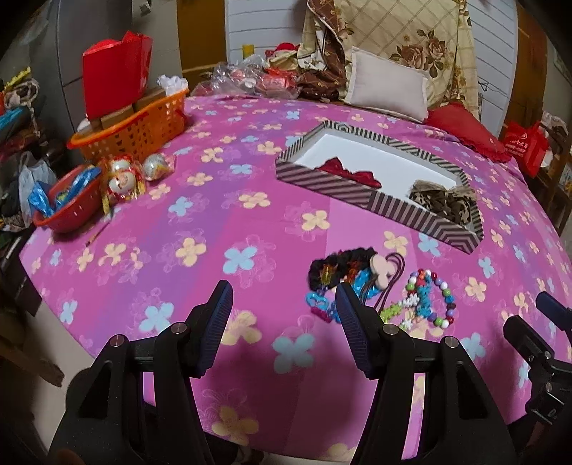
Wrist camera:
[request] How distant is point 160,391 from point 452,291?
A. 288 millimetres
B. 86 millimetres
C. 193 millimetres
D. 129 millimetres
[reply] A. 288 millimetres
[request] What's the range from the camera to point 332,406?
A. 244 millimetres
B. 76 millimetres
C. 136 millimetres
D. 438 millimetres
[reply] C. 136 millimetres
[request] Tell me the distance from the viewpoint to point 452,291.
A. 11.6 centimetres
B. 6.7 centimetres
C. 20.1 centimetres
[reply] C. 20.1 centimetres
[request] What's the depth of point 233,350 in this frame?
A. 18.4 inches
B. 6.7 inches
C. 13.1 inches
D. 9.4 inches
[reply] B. 6.7 inches
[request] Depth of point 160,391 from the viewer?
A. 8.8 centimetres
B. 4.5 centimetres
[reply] B. 4.5 centimetres
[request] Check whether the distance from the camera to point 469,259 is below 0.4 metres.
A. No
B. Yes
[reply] B. Yes
